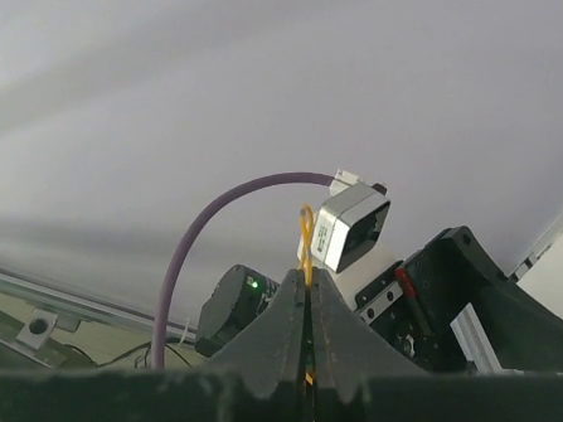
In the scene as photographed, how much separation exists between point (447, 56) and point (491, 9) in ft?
0.22

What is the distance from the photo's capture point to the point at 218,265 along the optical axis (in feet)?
2.42

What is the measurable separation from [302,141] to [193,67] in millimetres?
160

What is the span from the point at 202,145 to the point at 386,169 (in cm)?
24.3

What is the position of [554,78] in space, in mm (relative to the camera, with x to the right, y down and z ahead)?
(338, -164, 586)

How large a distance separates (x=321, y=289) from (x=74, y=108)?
1.880 feet

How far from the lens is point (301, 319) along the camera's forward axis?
101 mm

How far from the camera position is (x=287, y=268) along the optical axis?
743 millimetres

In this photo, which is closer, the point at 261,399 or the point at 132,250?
the point at 261,399

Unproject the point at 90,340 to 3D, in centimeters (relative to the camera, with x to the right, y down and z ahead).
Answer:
(-29.9, 20.4, 78.5)

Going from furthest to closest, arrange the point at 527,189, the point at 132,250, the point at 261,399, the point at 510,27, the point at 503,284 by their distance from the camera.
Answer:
1. the point at 132,250
2. the point at 527,189
3. the point at 510,27
4. the point at 503,284
5. the point at 261,399

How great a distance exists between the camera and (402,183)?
66.6 centimetres

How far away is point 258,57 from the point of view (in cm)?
57.5

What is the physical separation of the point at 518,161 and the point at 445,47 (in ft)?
0.65

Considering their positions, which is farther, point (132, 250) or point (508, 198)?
point (132, 250)

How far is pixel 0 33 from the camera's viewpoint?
56.5 centimetres

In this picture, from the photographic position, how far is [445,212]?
0.69 m

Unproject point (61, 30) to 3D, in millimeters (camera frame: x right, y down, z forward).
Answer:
(-244, -200, 562)

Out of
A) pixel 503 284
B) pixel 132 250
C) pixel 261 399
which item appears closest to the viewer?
pixel 261 399

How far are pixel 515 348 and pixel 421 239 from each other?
436 millimetres

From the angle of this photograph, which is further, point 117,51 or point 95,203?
point 95,203

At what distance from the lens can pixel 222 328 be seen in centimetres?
30.8

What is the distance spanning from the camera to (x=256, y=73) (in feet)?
1.92
